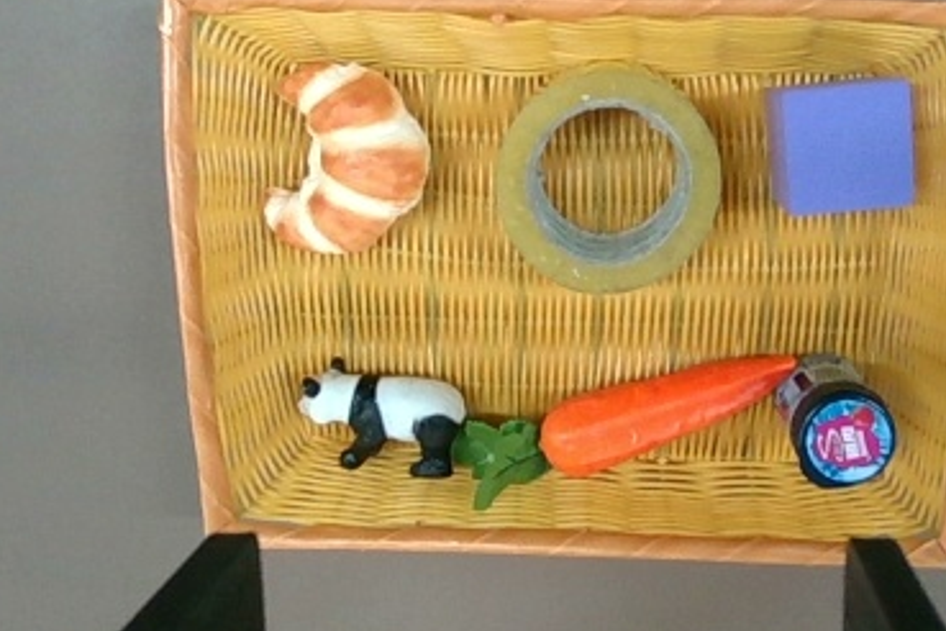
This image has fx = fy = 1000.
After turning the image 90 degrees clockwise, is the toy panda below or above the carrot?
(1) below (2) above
2
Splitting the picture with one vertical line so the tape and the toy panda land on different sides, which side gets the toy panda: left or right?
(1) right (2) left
2
